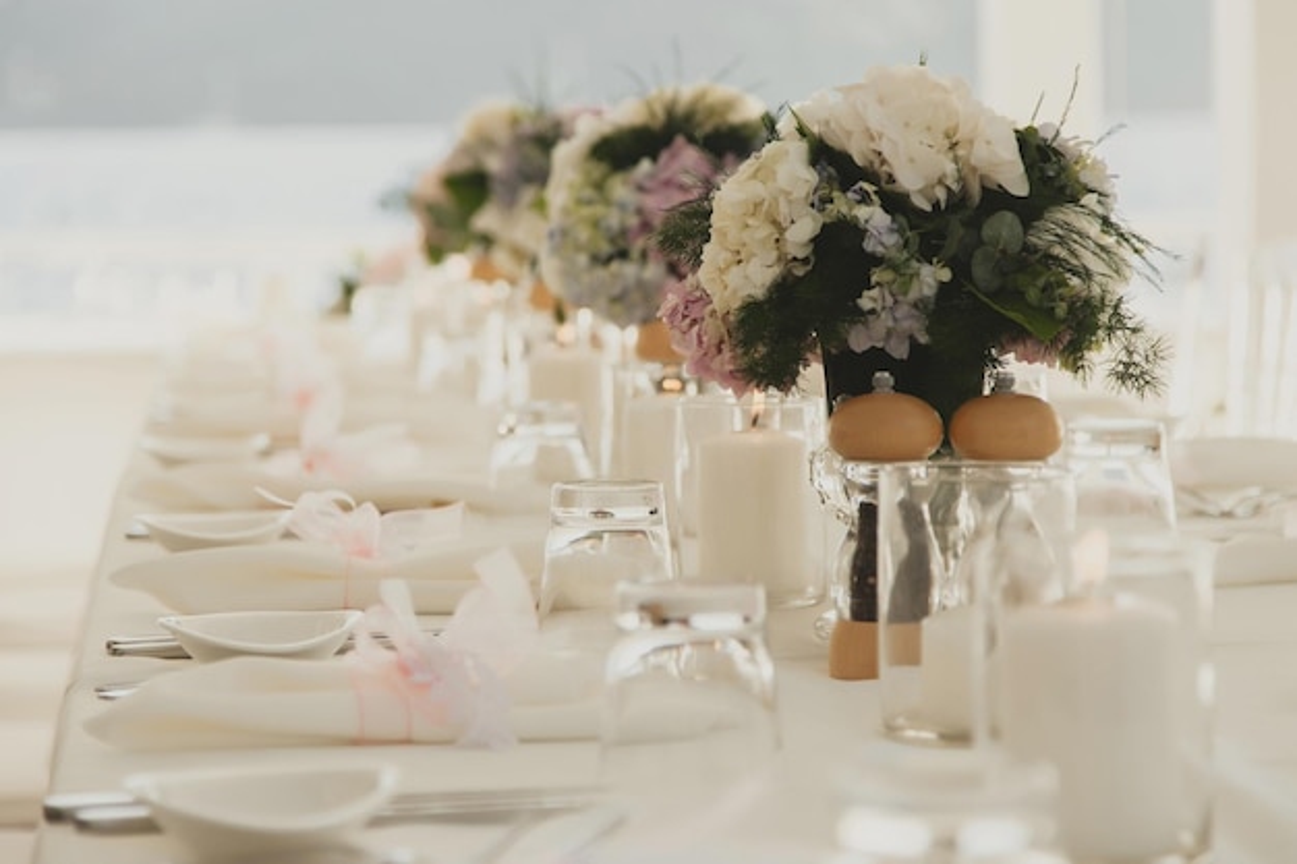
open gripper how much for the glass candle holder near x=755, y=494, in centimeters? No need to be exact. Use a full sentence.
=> The real-world width of the glass candle holder near x=755, y=494 is close to 7cm.
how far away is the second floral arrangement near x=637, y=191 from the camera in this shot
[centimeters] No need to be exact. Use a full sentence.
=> The distance between the lens and the second floral arrangement near x=637, y=191 is 275cm.
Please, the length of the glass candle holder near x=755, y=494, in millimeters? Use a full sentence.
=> The true length of the glass candle holder near x=755, y=494, not its pixel size, is 119mm.
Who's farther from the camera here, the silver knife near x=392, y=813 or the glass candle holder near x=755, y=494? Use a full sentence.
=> In terms of distance to the camera, between the silver knife near x=392, y=813 and the glass candle holder near x=755, y=494 the larger belongs to the glass candle holder.
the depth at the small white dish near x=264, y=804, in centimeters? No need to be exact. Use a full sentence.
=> From the viewpoint of this photo, the small white dish near x=264, y=804 is 128cm away.
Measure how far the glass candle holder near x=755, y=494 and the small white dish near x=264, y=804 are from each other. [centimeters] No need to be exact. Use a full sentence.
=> Going straight from the glass candle holder near x=755, y=494 to the small white dish near x=264, y=804 covers 62cm.
